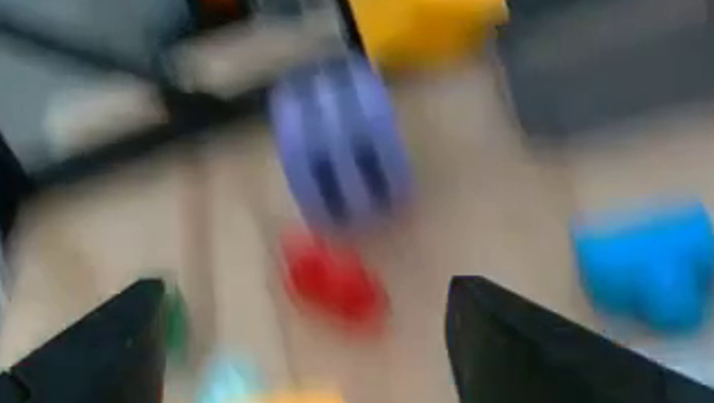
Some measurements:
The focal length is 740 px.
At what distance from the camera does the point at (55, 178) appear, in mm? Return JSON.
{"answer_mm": 652}
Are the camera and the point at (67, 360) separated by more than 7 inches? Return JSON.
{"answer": false}
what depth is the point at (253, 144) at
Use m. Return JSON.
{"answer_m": 0.629}
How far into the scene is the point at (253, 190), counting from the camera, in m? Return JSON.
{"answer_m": 0.577}
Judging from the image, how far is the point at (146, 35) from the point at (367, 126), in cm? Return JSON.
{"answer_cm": 257.7}
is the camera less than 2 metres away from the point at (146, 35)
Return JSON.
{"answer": false}
